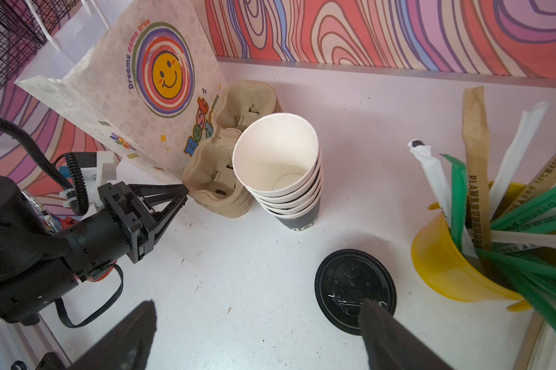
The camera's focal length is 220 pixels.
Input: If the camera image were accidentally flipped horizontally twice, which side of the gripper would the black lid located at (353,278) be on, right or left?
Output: Right.
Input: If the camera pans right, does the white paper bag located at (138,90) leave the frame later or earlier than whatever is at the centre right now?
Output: Earlier.
